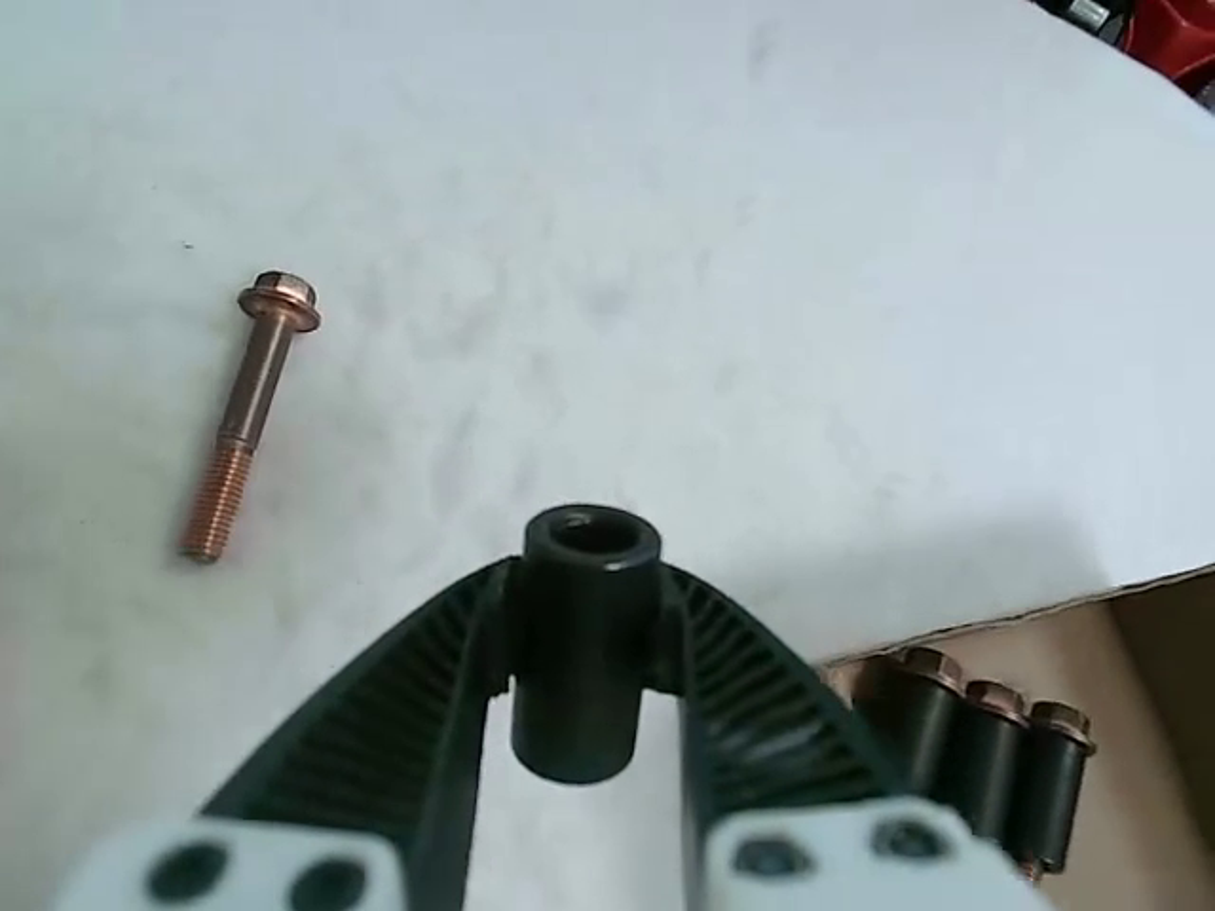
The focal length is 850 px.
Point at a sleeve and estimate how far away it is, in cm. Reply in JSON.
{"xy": [579, 655], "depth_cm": 12.2}
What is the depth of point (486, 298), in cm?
25.1
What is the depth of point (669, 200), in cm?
28.3
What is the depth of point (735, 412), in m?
0.26
